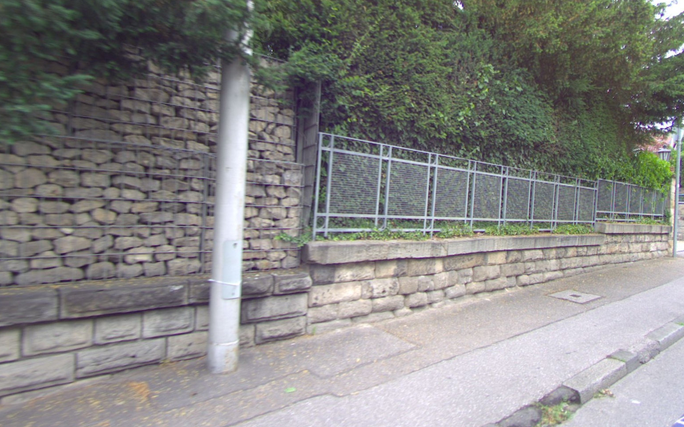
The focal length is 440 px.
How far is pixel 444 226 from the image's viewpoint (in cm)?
571

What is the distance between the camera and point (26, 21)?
6.54 ft

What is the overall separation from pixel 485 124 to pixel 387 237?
8.42ft

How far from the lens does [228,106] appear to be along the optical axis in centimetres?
330

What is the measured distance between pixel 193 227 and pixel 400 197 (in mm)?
2741

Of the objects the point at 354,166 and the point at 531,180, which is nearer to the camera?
the point at 354,166

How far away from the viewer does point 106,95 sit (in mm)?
3440

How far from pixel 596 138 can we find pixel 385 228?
227 inches

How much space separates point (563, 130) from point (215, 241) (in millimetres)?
6652

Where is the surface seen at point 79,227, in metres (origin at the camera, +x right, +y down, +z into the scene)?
(-1.88, 0.10, 3.13)

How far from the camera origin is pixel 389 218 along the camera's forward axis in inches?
213

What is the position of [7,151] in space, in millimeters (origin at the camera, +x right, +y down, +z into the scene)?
(-2242, -403, 2913)

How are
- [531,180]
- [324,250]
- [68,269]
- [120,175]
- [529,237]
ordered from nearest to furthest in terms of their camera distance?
1. [68,269]
2. [120,175]
3. [324,250]
4. [529,237]
5. [531,180]

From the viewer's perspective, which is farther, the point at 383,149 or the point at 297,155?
the point at 383,149

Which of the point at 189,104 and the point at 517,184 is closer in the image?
the point at 189,104

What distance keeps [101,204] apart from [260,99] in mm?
1719

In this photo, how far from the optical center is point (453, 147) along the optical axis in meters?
6.18

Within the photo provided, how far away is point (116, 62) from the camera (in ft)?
10.1

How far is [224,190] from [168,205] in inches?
22.0

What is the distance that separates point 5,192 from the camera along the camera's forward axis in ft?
9.39

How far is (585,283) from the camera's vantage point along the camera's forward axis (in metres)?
7.30

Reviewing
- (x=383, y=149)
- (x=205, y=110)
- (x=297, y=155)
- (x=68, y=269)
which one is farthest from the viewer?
(x=383, y=149)

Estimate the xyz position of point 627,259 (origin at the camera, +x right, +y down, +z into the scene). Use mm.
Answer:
(6291, 968, 9724)
